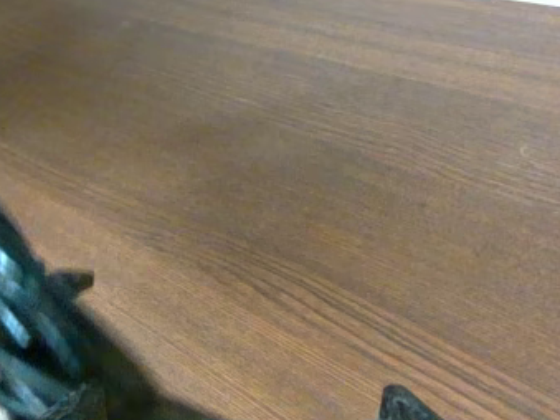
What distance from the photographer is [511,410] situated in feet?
1.141

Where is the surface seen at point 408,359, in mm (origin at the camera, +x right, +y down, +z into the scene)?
(89, 105, 380)

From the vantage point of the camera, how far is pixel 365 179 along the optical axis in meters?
0.482

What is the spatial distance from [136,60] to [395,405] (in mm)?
652

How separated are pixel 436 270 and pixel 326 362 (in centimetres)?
11.1

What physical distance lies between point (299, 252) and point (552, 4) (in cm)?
38.1

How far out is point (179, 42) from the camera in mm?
668

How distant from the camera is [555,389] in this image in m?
0.351

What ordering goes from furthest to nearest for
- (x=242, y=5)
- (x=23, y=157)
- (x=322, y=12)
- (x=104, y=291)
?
1. (x=242, y=5)
2. (x=322, y=12)
3. (x=23, y=157)
4. (x=104, y=291)

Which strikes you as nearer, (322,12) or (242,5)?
(322,12)

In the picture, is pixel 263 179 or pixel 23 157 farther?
pixel 23 157

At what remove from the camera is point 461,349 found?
1.237 ft

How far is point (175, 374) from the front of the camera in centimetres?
40.6

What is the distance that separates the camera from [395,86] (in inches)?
21.40

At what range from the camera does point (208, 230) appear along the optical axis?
0.482 meters

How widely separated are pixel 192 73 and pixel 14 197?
0.244m

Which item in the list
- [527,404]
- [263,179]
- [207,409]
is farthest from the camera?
[263,179]

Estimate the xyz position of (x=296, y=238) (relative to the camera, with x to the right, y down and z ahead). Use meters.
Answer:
(0.013, 0.025, 0.458)

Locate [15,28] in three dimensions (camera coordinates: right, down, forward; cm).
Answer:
(-39.8, -27.2, 78.2)

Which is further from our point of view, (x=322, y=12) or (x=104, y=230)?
(x=322, y=12)

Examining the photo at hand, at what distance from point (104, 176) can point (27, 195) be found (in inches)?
3.55

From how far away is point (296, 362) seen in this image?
1.290ft

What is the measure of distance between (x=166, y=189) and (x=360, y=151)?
0.627ft
